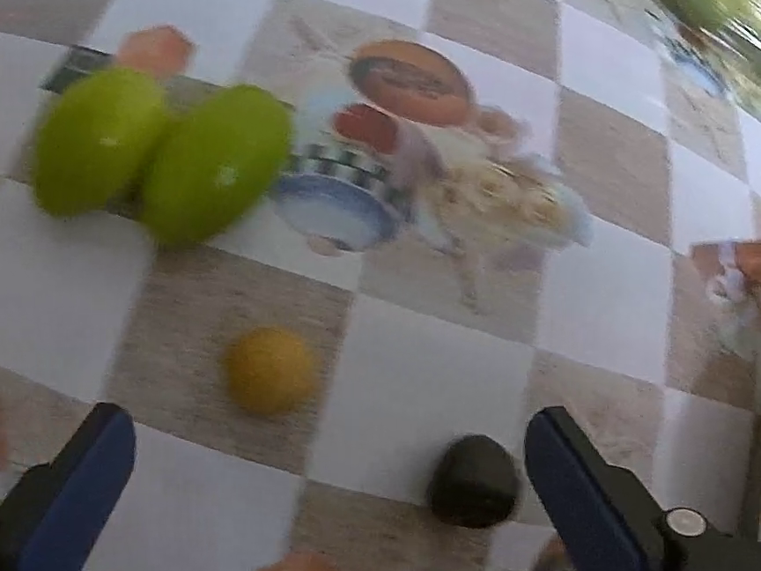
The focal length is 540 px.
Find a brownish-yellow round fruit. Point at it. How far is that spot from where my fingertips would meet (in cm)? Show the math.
Where the fingertips would meet: at (326, 398), depth ≈ 13.1 cm
Brownish-yellow round fruit: at (270, 367), depth ≈ 14.5 cm
Forward = object depth − fingertip depth = 14.5 − 13.1 = 1.4 cm
Right of the fingertips ≈ -1.5 cm
Down from the fingertips ≈ -0.5 cm
Distance = √(forward² + right² + down²) = √(1.4² + (-1.5)² + (-0.5)²) = 2.1 cm
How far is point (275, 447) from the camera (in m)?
0.157
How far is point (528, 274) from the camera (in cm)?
19.0
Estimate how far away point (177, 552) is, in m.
0.140
